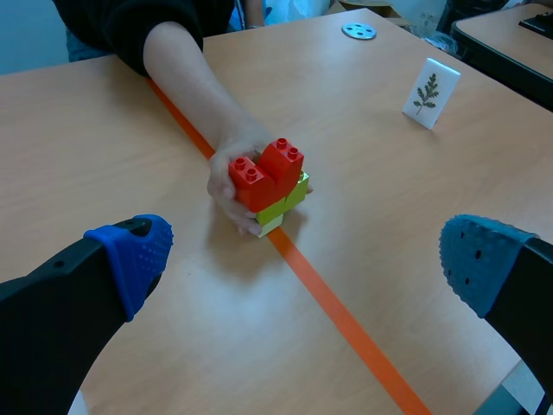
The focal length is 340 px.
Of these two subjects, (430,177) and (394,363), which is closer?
(394,363)

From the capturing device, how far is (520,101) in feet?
2.07

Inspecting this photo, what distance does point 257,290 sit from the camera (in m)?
0.33

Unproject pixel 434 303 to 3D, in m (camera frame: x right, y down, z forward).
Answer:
(0.159, 0.091, 0.347)

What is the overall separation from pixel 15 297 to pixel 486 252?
10.7 cm

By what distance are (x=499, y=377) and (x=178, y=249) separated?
0.33 m

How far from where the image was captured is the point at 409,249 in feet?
1.27

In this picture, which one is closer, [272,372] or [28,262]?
[272,372]

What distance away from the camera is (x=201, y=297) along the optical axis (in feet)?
1.06

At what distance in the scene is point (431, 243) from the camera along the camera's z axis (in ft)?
1.30

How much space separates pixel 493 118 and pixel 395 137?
0.694 feet

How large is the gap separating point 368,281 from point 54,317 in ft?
1.06

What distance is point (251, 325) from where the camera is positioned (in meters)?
0.31

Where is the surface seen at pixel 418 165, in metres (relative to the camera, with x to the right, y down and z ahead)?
(0.197, -0.070, 0.481)

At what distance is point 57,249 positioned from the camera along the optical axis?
13.29 inches

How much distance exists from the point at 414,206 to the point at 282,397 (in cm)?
27.9

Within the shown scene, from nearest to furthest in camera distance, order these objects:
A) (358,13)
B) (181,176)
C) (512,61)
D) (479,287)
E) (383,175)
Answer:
(479,287) → (181,176) → (383,175) → (512,61) → (358,13)

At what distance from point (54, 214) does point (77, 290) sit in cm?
35.4

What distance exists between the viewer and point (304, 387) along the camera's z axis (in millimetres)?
283

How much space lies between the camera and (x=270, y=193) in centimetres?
32.3

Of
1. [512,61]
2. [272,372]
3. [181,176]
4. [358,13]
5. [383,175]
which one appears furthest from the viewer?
[358,13]

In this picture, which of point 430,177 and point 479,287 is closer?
point 479,287

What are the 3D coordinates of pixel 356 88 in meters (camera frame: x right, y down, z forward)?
(0.135, -0.221, 0.593)
